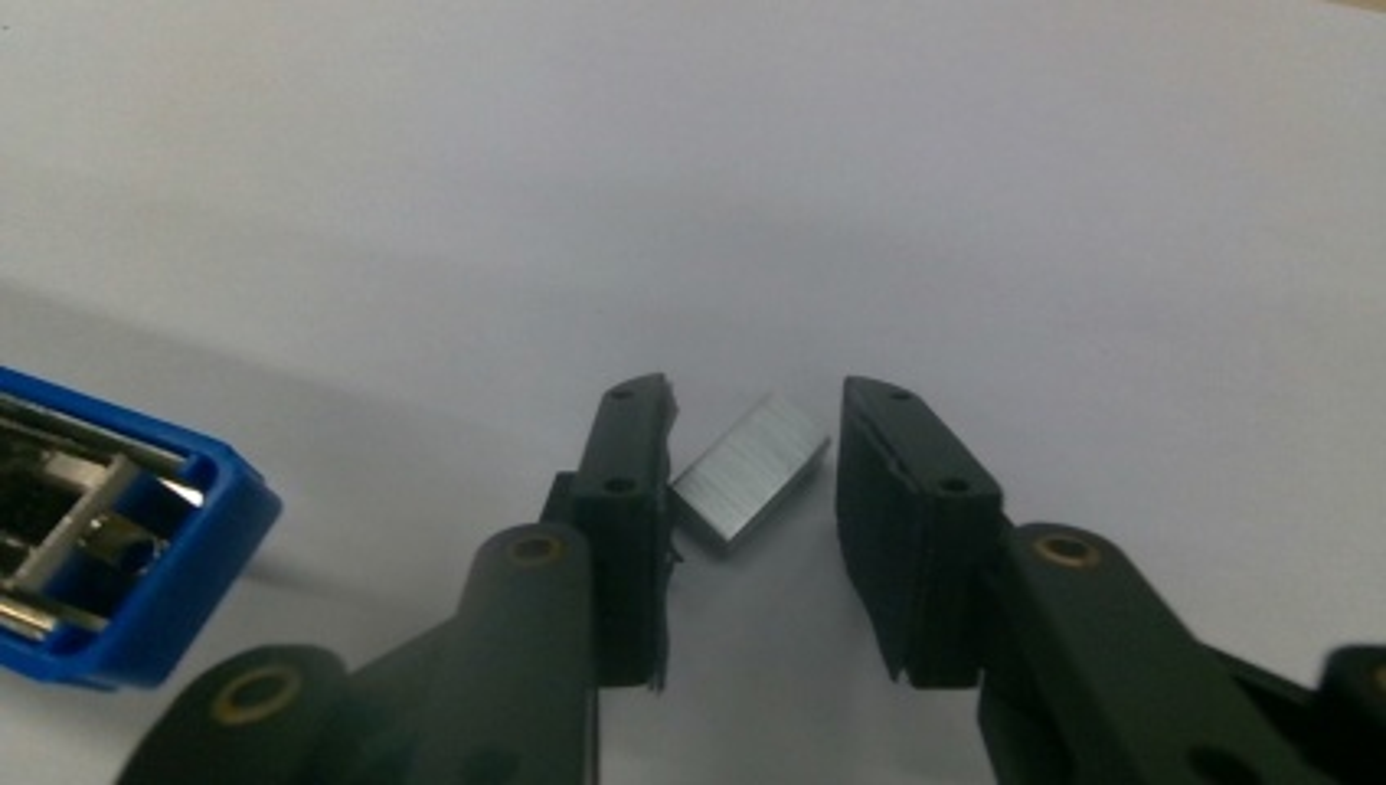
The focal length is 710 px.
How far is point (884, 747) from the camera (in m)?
0.094
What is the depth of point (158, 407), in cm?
11.4
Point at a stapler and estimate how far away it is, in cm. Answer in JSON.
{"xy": [116, 574], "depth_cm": 6.8}
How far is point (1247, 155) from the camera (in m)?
0.160
